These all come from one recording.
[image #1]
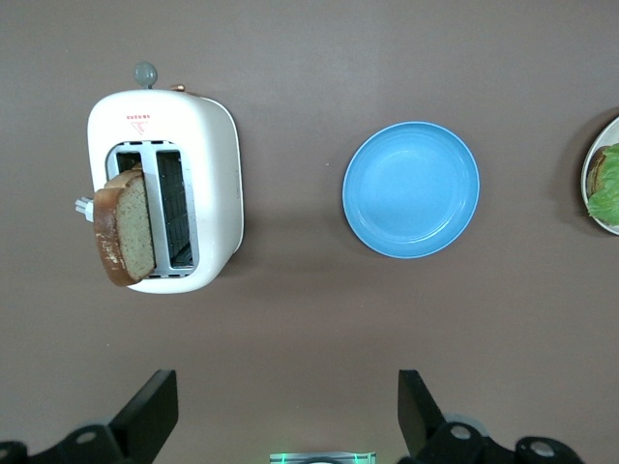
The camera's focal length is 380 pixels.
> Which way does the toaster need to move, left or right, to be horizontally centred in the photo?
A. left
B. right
B
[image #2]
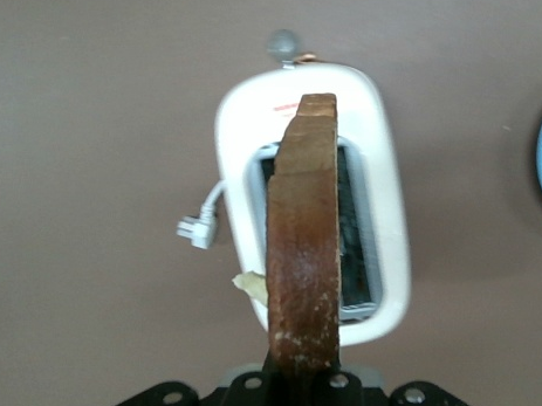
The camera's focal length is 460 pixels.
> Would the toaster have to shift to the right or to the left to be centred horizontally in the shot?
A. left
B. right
A
